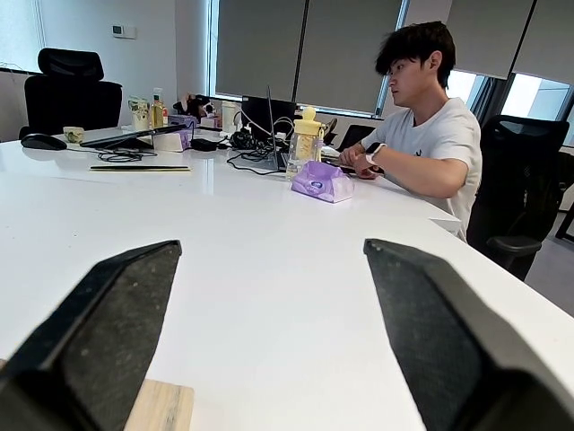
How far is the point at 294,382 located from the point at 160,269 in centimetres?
14.3

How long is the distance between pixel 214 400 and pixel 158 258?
127 millimetres

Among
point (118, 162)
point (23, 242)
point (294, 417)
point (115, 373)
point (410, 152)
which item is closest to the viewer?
point (115, 373)

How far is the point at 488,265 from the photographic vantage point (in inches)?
15.40

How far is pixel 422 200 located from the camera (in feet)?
2.375

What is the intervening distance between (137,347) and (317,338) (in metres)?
0.175

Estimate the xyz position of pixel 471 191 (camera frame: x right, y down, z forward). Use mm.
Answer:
(547, -113, 789)

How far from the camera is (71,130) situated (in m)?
0.766

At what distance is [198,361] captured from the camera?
19.1 cm

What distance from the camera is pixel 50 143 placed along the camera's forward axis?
2.243 feet

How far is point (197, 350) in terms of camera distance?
0.651 feet

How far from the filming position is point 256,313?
0.241 metres

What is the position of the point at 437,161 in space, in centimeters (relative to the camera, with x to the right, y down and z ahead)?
(40.4, -18.2, 71.2)

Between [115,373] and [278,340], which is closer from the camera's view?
[115,373]

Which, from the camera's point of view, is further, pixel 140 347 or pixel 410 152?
pixel 410 152

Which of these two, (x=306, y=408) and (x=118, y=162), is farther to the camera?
(x=118, y=162)

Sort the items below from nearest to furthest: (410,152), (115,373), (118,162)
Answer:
1. (115,373)
2. (118,162)
3. (410,152)

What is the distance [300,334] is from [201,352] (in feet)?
0.255

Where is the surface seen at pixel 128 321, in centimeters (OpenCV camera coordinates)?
(-3.8, 2.2, 6.8)

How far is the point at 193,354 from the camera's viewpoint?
19.6 cm

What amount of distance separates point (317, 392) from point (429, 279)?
5.92 inches

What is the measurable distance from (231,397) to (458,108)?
3.126 ft

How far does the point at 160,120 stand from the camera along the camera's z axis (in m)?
1.082
